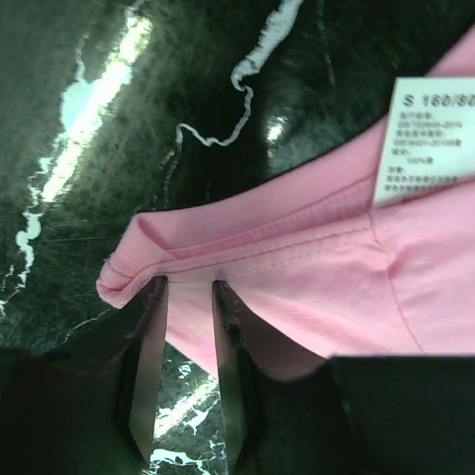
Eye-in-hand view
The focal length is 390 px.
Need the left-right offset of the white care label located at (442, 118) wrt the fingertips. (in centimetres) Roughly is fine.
7 centimetres right
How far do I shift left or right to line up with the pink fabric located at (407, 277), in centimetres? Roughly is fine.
8 centimetres right
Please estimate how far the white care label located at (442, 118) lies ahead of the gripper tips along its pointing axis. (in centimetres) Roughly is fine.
roughly 2 centimetres
